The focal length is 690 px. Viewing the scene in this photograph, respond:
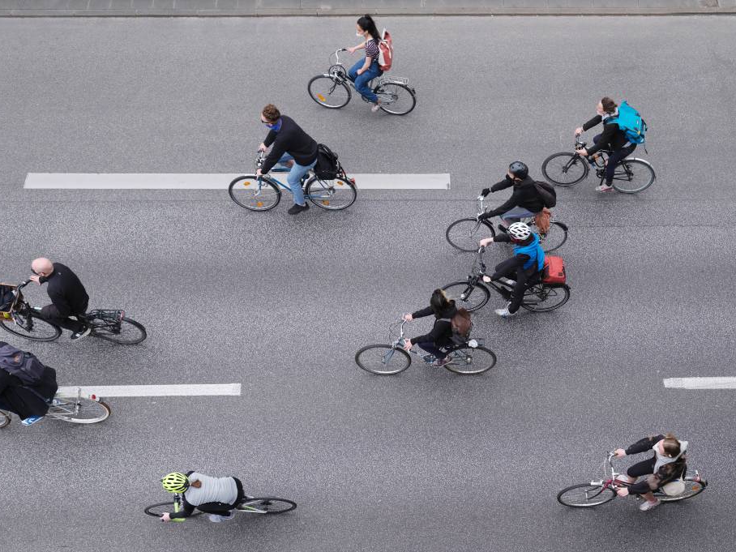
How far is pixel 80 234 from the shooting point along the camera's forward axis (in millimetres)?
11173

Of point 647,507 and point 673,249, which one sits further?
point 673,249

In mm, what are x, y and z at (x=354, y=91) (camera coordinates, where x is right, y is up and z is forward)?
(-241, 3450, 12950)

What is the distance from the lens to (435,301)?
8.52 m

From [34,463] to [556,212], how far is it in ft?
27.9

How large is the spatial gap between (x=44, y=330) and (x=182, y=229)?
248 centimetres

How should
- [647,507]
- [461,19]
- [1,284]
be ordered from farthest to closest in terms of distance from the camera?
[461,19]
[1,284]
[647,507]

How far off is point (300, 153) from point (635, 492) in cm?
651

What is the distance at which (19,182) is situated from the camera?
464 inches

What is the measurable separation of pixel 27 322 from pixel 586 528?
7955mm

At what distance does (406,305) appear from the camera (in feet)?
33.9

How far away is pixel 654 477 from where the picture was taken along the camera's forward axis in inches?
309

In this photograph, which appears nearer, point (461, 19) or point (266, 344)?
point (266, 344)

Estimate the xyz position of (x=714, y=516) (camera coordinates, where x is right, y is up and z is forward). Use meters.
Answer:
(4.49, -3.12, 8.70)

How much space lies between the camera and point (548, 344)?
10.0m

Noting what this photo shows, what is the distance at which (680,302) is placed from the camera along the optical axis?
10232 millimetres

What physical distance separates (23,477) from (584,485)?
7175 mm

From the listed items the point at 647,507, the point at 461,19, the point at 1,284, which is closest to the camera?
the point at 647,507

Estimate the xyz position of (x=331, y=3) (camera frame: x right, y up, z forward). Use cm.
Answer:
(-73, 558, 1425)

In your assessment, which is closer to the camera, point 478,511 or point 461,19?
point 478,511

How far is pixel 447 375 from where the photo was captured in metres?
9.88

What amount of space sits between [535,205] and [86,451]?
7021 millimetres

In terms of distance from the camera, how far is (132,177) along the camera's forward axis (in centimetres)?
1182
